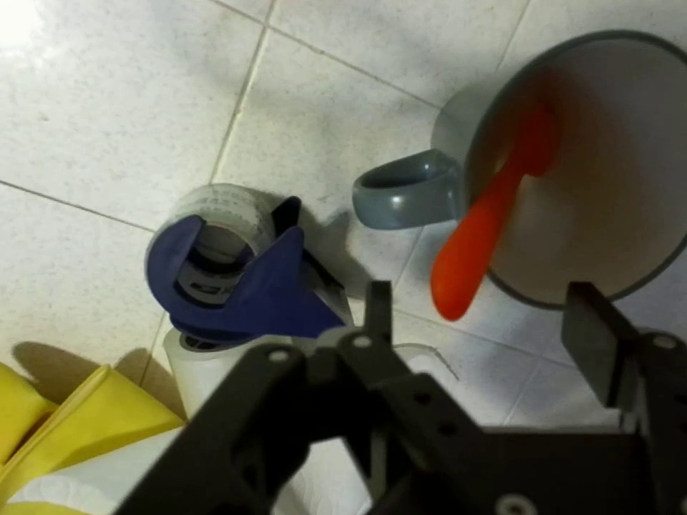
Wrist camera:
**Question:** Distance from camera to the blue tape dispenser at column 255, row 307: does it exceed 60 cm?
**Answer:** No.

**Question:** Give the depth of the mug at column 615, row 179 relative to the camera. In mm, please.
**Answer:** About 215 mm.

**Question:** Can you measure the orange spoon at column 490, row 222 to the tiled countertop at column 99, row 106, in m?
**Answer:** Around 0.179 m.

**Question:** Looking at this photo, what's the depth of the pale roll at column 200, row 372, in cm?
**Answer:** Somewhere near 23.3 cm.

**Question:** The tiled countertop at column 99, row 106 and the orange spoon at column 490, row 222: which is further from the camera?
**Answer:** The farther one is the tiled countertop.

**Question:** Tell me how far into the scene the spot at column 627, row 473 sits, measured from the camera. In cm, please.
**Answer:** 8.3 cm.

